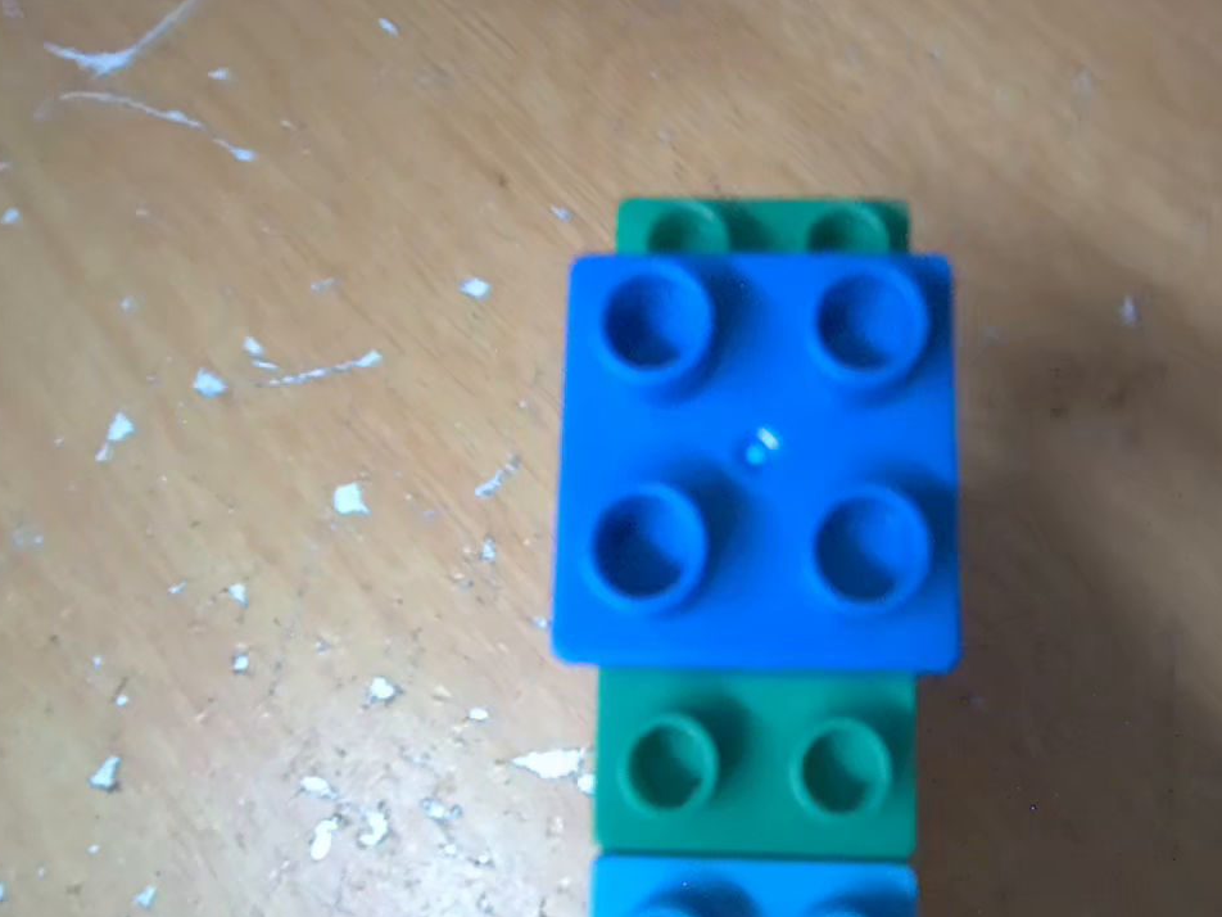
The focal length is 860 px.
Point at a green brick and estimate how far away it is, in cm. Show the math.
Pixel: (740, 762)
Edges: (596, 762), (915, 767)
Size in pixels = √((915 − 596)² + (767 − 762)²) = 319 px
Real size ≈ 2.9 cm
Distance from the camera = focal length × real size ÷ size in pixels = 860 × 2.9 ÷ 319 = 7.8 cm
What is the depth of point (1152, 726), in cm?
14.9
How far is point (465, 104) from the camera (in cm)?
20.1
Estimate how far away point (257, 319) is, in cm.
20.3
